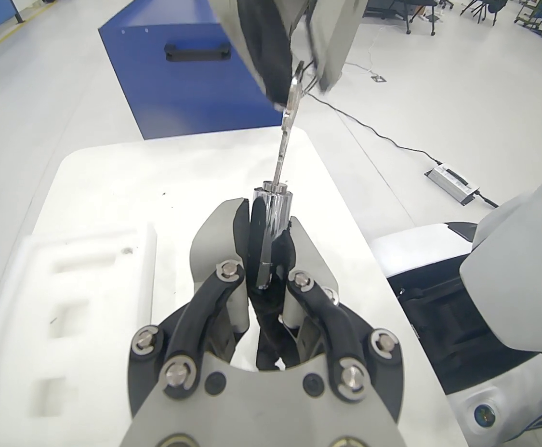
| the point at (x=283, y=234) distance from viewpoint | 11 centimeters |
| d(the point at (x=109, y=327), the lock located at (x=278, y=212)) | 31 centimeters |
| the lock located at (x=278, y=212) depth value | 11 centimeters |
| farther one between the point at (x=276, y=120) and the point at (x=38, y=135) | The point at (x=38, y=135) |
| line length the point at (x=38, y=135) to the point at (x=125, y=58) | 166 centimeters |
